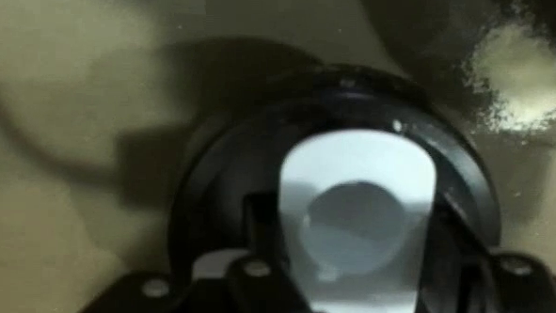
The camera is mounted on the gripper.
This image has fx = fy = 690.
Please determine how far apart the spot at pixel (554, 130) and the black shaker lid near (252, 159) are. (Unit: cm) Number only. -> 12.7
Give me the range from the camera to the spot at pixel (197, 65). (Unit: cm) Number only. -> 23.8
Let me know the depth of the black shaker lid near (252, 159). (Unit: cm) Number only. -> 17.2
